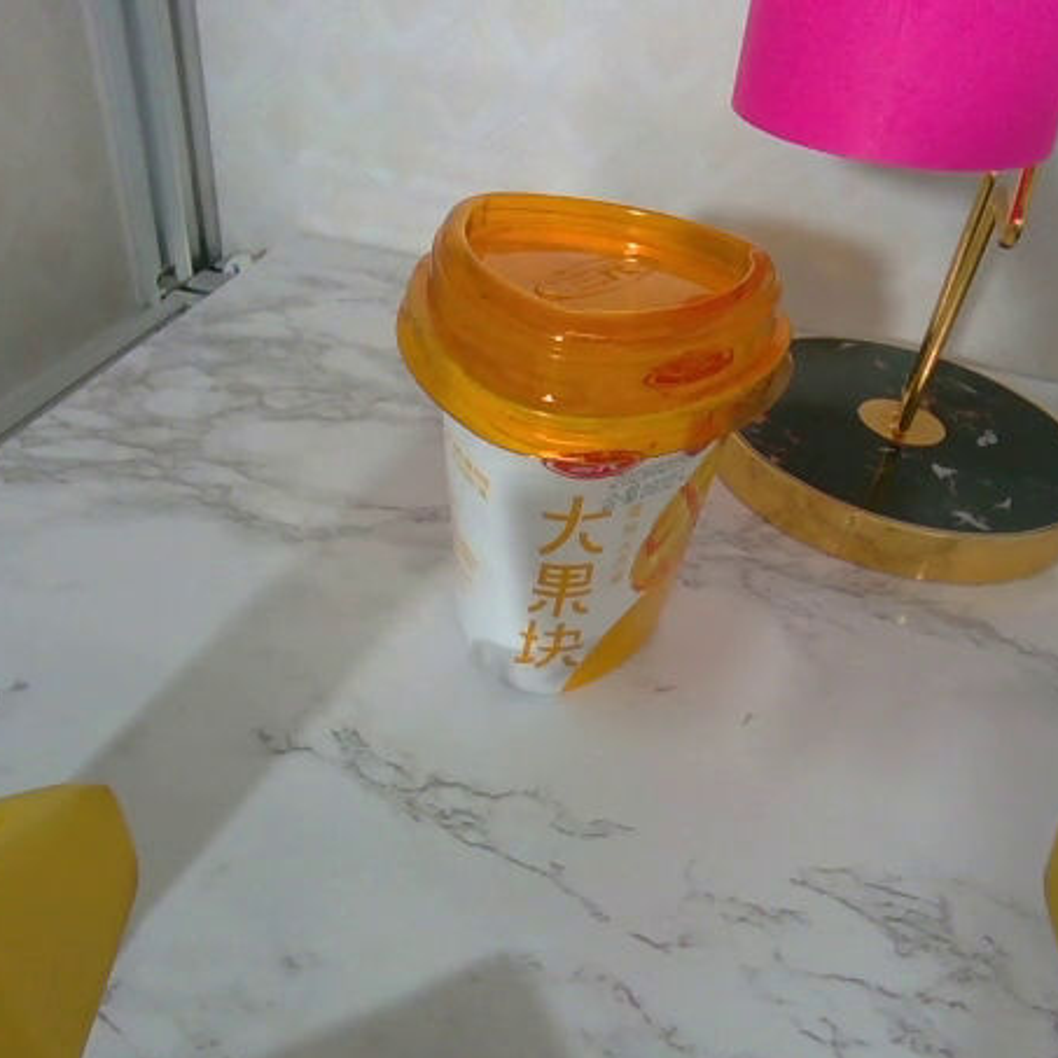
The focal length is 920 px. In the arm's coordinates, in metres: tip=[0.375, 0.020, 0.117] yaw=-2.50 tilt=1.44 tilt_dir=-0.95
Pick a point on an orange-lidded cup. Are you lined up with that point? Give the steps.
Orange-lidded cup: at (587, 444)
Spot straight below the gripper: below the image
Gap right in the image ≈ 0.000 m
Gap up in the image ≈ 0.106 m
Image right, in the arm's axes = (cos(yaw), sin(yaw)) = (cos(-2.50), sin(-2.50)) = (-0.801, -0.598)
Image up, in the arm's axes = (-sin(yaw), cos(yaw)) = (0.598, -0.801)
Move = gap right × image right + gap up × image up = 0.000 × (-0.801, -0.598) + 0.106 × (0.598, -0.801) = (0.063, -0.085) m
Target = tip + move = (0.375, 0.020) + (0.063, -0.085) = (0.438, -0.065) m
Length of the move = √(0.063² + (-0.085)²) = 0.106 m
Lined up (within 0.02 m)? 0.106 ≥ 0.02, so no
